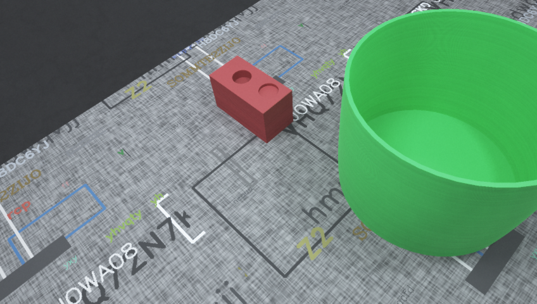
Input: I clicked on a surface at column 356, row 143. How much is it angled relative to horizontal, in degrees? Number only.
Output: 90
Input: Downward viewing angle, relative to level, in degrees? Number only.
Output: 54
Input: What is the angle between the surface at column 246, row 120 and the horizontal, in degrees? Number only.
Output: 90
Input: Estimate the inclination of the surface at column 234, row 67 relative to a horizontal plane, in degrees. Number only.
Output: 0
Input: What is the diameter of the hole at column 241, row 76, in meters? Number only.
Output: 0.021
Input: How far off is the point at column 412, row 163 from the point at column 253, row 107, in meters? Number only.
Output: 0.186
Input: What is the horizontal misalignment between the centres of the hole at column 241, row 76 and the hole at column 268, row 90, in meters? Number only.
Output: 0.036
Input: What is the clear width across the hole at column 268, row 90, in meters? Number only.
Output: 0.021
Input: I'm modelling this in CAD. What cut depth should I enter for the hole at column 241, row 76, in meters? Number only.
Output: 0.010
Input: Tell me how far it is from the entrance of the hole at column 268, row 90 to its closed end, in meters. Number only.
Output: 0.004
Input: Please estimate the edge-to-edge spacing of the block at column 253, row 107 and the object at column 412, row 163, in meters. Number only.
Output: 0.061
